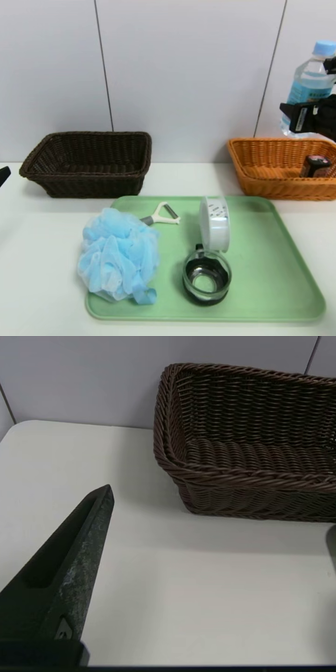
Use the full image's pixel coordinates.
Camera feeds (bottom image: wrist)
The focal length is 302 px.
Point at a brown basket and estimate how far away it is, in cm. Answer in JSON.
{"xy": [299, 448], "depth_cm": 43.9}
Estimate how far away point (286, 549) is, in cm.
33.8
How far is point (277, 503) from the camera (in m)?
0.322
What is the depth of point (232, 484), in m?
0.261
